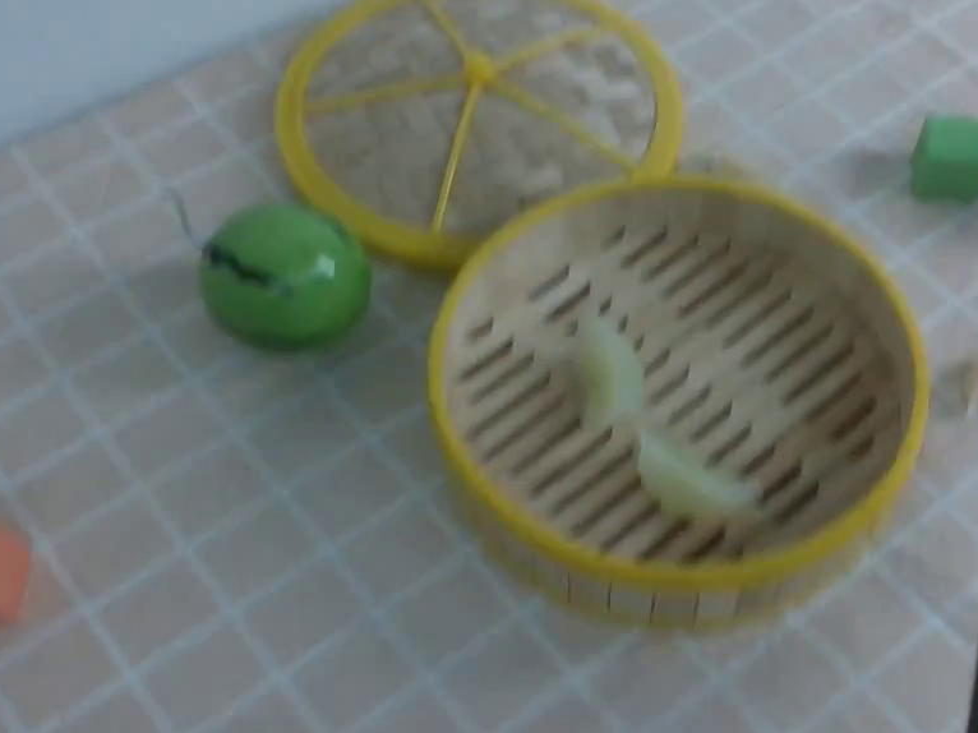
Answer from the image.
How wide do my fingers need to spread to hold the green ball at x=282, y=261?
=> I'd put it at 0.076 m.
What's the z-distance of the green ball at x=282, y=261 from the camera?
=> I'd estimate 0.523 m.
